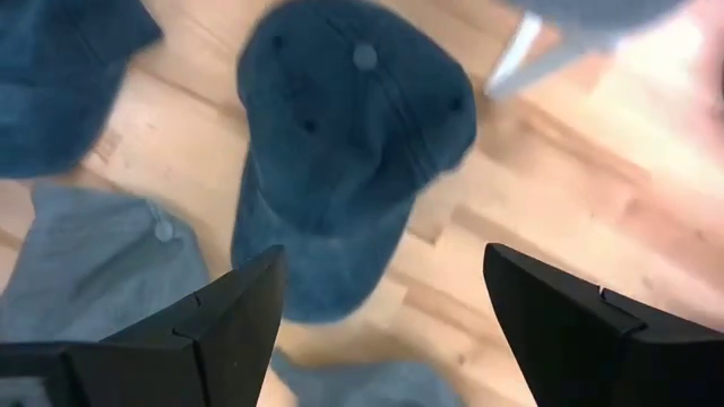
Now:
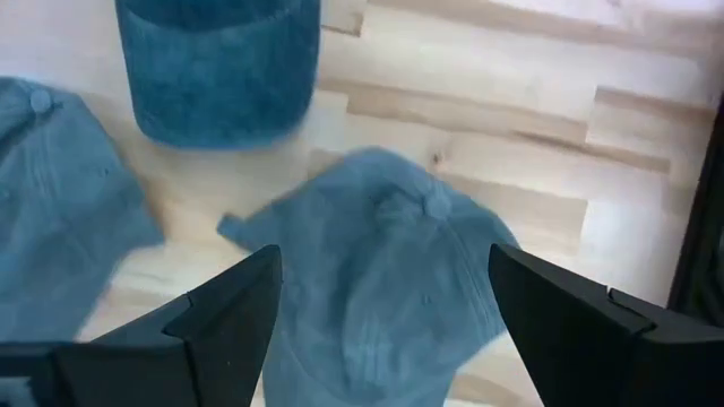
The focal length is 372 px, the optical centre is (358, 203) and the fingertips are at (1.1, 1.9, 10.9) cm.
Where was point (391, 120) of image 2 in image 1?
[436, 318]
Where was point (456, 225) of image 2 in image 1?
out of view
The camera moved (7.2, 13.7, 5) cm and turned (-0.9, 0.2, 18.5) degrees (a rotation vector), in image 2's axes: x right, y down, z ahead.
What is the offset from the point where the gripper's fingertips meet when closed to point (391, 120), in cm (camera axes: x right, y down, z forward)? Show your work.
Match in image 1: (436, 318)
Lens distortion: small
Corrected for the turn = (436, 318) rotated by (0.9, -0.2, -18.5) degrees = (466, 281)
Disparity in y = 281 − 120 = 161 px
Pixels from centre = 281 − 203 = 78 px
Depth = (focal length × move down − pixels from centre × move ahead) / disparity = (372 × 13.7 − 78 × 5) / 161 = (5096.4 − 390) / 161 = 4706.4 / 161 = 29.2 cm
Right of the camera = (x − centre x) × depth / focal length = (391 − 358) × 29.2 / 372 = 2.6 cm
Down from the camera = (y − centre y) × depth / focal length = (120 − 203) × 29.2 / 372 = -6.5 cm
From the fingertips = (right, down, depth) − fingertips = (2.6, -6.5, 29.2) − (1.1, 1.9, 10.9) = (1.5, -8.4, 18.3) cm
Would the fingertips close on that exact spot? no
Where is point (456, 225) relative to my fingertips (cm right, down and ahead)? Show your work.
Match in image 1: out of view, so can't triangulate
Depth ≈ 23.9 cm
Right of the camera = (x − centre x) × depth / focal length = (456 − 358) × 23.9 / 372 = 6.3 cm
Down from the camera = (y − centre y) × depth / focal length = (225 − 203) × 23.9 / 372 = 1.4 cm
From the fingertips = (right, down, depth) − fingertips = (6.3, 1.4, 23.9) − (1.1, 1.9, 10.9) = (5.2, -0.5, 13.0) cm
Would the fingertips close on that exact spot? no
